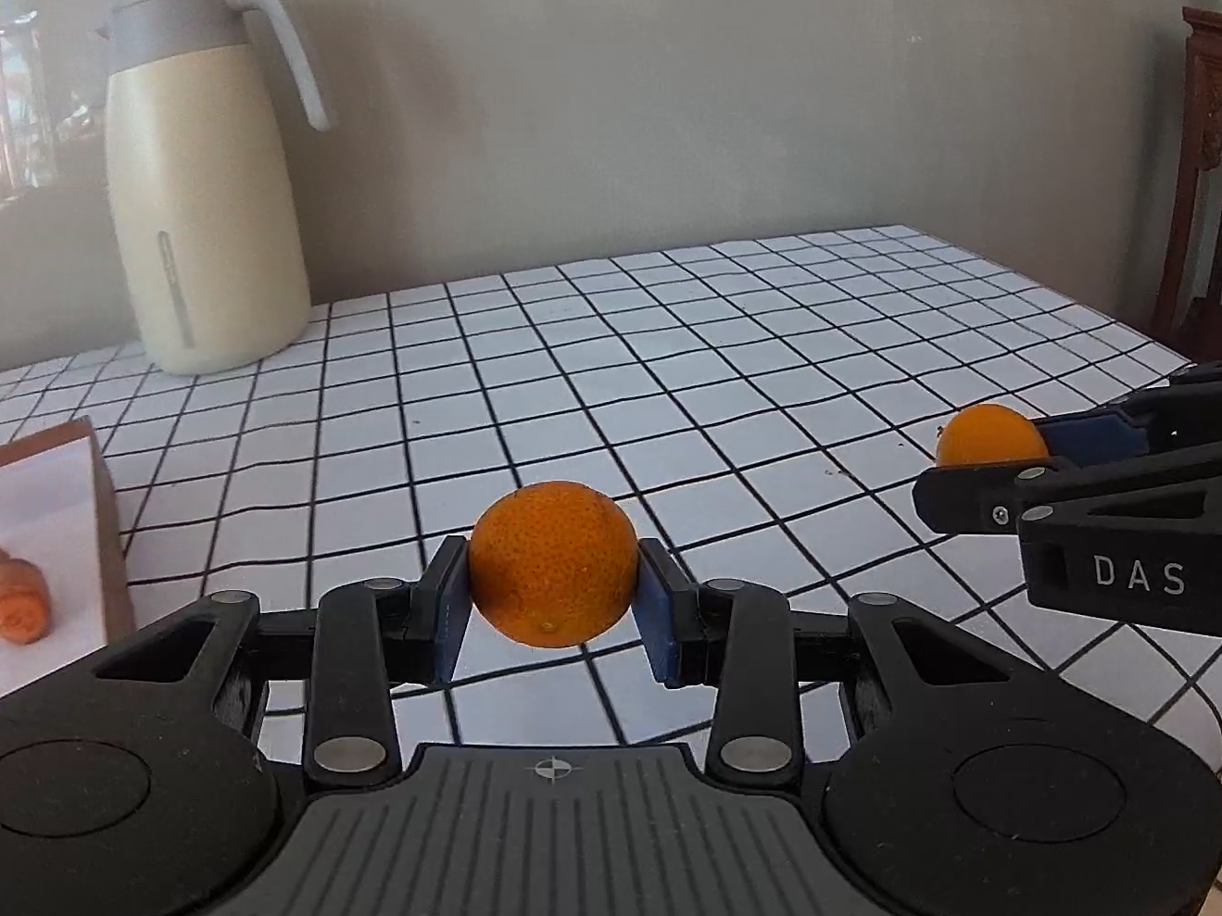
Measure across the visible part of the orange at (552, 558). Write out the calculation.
Actual span ≈ 3.4 cm
Endpoints: (552, 482), (552, 647)
Span in the image = 647 − 482 = 165 px
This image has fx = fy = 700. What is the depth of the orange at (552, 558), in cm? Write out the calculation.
Distance from the camera = focal length × actual span / span in the image = 700 × 3.4 / 165 = 14.4 cm
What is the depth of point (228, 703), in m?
0.072
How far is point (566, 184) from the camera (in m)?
0.586
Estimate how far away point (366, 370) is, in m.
0.429
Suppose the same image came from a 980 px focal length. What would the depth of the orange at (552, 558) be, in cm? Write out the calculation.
Distance from the camera = focal length × actual span / span in the image = 980 × 3.4 / 165 = 20.2 cm
